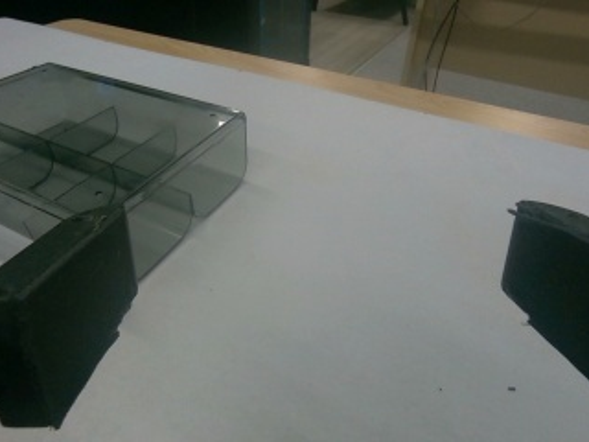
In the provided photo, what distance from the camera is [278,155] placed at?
0.309 meters

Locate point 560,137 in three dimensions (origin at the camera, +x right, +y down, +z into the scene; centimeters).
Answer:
(25.2, -7.9, 37.9)

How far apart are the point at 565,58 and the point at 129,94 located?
1363mm

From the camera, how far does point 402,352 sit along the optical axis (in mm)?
184

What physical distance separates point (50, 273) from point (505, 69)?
4.936 ft

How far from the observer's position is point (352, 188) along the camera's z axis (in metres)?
0.279

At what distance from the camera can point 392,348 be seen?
186mm

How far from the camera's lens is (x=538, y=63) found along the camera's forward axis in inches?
48.71

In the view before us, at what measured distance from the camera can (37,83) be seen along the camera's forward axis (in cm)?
29.8

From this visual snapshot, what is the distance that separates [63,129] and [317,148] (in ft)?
0.664

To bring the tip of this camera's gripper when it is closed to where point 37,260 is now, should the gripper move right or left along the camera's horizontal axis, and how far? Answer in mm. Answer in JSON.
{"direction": "left", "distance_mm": 51}

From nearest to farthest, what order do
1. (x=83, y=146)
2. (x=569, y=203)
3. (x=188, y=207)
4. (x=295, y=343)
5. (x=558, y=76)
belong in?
(x=295, y=343) < (x=188, y=207) < (x=569, y=203) < (x=83, y=146) < (x=558, y=76)

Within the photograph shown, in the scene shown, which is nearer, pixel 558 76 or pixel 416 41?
pixel 558 76

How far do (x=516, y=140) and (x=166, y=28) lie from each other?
3.899 ft

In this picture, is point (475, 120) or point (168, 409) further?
point (475, 120)

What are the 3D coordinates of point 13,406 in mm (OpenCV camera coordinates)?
(-43, 28, 60)

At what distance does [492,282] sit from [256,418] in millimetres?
143

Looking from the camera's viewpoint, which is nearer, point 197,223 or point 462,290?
point 462,290

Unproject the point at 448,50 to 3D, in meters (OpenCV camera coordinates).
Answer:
(0.515, -0.571, 1.339)

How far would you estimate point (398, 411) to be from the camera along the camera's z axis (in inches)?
6.44

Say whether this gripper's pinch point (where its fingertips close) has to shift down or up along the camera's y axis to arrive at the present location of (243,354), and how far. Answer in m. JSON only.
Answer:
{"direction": "down", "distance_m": 0.054}

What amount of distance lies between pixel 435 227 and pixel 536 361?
0.310 feet

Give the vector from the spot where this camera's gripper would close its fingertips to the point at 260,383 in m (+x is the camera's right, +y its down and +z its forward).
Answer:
(-0.022, 0.063, 0.058)

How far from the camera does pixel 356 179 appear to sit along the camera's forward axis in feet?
0.945

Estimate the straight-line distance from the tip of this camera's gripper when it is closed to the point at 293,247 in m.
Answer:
0.122

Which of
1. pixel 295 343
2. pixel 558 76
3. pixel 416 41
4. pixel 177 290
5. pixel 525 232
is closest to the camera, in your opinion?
pixel 525 232

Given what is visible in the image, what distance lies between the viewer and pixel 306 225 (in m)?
0.249
